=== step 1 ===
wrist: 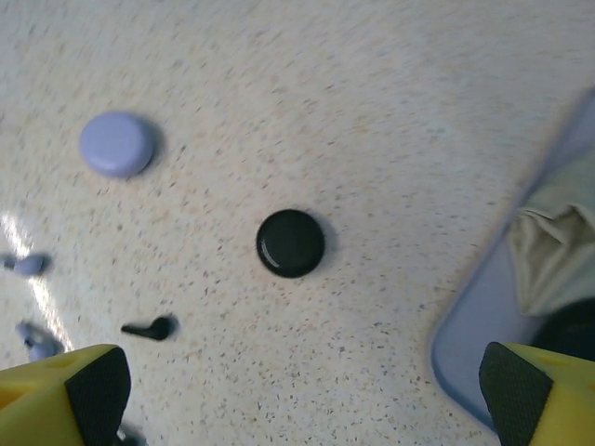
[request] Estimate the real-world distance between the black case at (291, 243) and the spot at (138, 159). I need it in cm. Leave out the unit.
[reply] 12.3
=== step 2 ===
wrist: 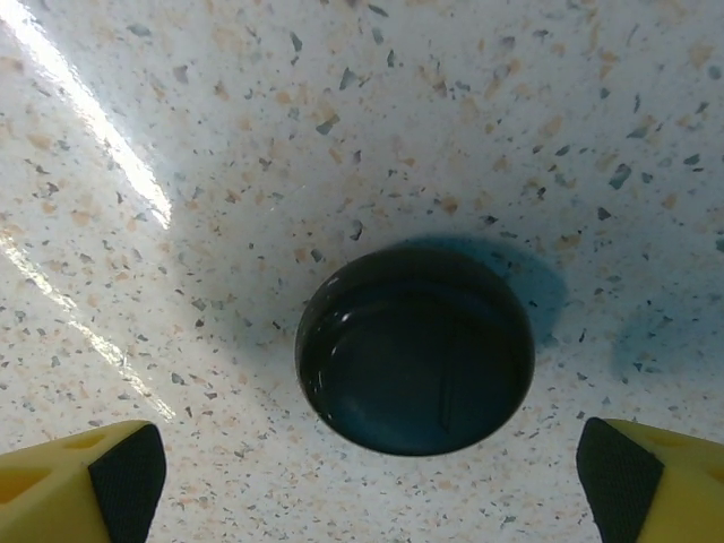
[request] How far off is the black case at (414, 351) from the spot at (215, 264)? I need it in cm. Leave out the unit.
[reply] 4.8
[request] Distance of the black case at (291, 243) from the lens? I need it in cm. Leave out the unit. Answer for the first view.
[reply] 25.1
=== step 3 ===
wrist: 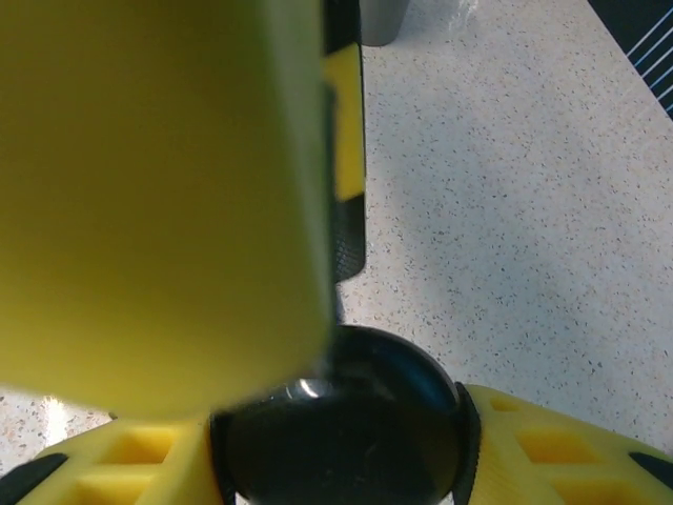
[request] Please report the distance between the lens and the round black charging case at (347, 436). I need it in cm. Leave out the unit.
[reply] 6.9
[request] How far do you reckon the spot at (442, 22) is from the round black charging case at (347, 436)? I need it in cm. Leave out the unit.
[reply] 54.1
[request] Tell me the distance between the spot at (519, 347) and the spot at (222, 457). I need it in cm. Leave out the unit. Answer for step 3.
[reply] 31.5
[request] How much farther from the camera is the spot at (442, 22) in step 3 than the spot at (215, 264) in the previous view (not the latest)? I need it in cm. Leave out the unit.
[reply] 39.5
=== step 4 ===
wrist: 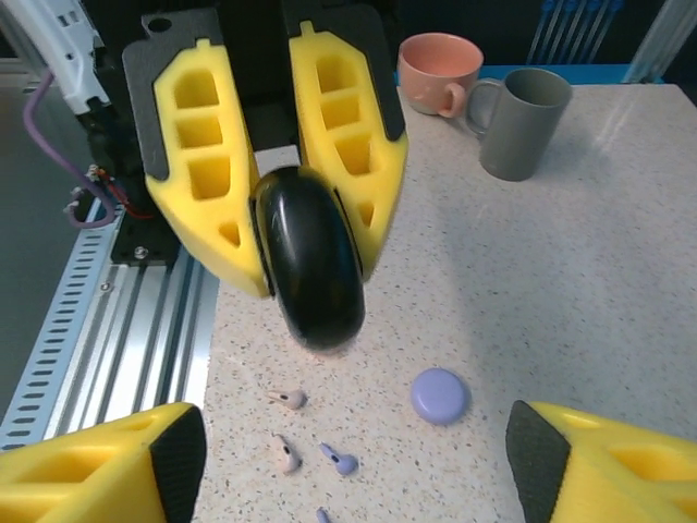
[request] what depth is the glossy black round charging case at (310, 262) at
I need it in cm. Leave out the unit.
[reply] 9.1
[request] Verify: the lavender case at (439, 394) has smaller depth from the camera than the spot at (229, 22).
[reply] No
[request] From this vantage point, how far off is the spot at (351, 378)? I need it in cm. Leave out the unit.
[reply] 39.9
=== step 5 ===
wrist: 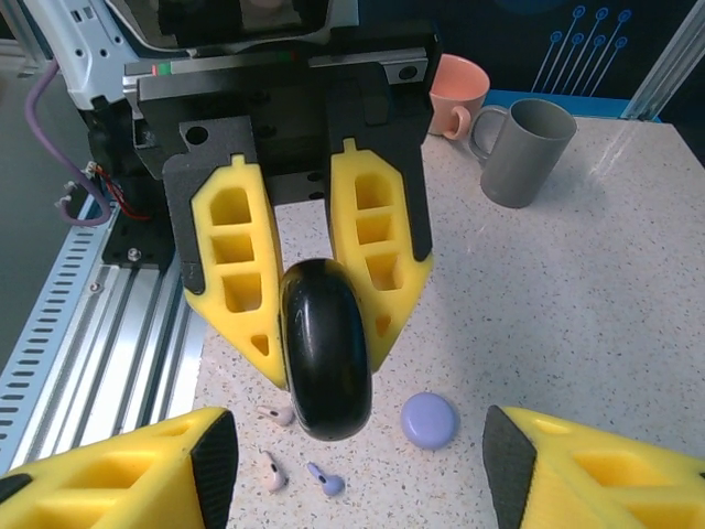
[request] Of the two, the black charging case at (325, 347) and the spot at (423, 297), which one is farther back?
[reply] spot at (423, 297)
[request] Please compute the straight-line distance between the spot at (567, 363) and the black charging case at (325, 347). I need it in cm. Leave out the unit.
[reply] 42.2
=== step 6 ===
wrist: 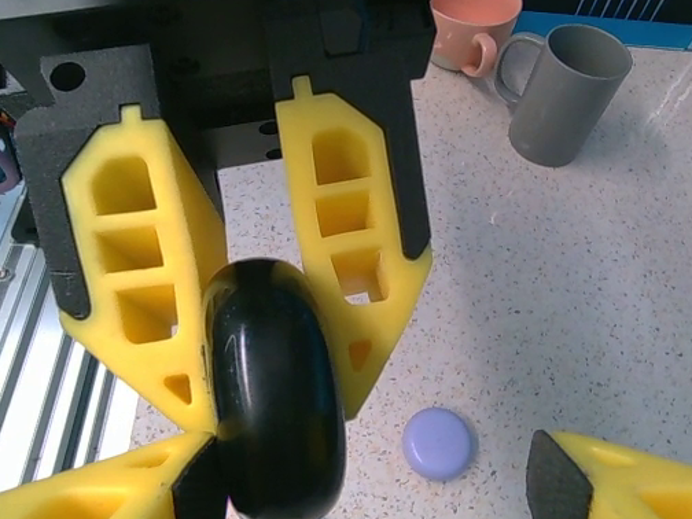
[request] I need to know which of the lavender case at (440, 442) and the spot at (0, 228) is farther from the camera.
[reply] spot at (0, 228)
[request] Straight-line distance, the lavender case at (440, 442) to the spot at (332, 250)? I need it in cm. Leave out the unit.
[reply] 30.0
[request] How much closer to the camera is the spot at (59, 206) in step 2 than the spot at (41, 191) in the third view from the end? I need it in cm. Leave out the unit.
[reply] 44.2
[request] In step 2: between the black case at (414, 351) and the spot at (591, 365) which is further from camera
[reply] spot at (591, 365)
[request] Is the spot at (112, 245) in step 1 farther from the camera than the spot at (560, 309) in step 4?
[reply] No
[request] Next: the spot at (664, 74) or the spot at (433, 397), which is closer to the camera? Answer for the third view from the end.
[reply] spot at (433, 397)
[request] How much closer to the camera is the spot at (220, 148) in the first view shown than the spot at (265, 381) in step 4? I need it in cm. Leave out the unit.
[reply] 11.8
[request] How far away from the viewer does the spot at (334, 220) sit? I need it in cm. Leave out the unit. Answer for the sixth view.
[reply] 10.8
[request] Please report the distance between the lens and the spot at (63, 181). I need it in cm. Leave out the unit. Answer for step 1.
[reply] 26.3
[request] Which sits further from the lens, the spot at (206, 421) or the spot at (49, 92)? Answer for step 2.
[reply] spot at (206, 421)
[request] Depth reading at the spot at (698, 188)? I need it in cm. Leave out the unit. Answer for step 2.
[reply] 8.4
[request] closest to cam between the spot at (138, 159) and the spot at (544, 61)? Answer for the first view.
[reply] spot at (138, 159)
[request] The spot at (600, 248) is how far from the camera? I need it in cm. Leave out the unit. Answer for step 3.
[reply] 39.1
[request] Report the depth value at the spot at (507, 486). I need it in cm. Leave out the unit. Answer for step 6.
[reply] 37.1
